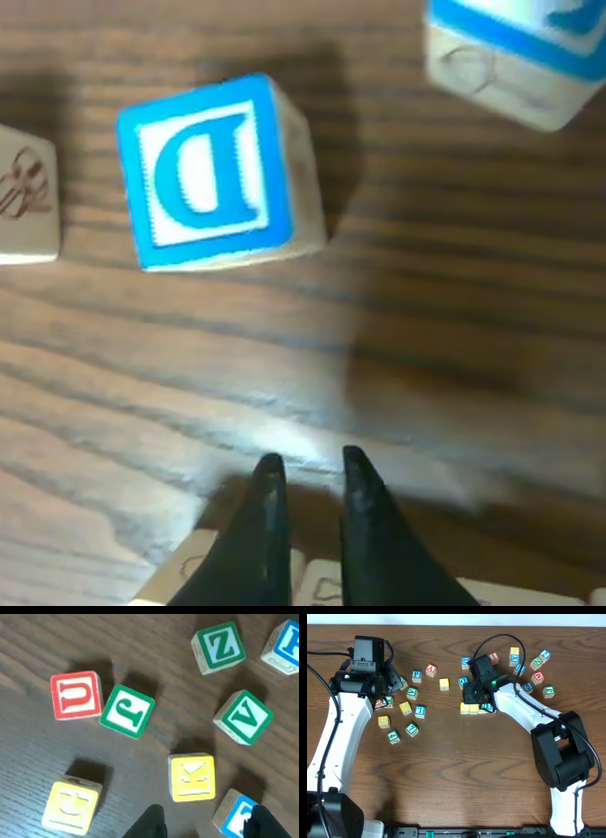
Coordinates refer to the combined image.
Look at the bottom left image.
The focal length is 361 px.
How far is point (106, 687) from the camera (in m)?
0.276
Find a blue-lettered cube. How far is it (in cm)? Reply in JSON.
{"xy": [233, 820], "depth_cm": 25.5}
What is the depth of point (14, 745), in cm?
26.2
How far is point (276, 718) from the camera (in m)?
0.298
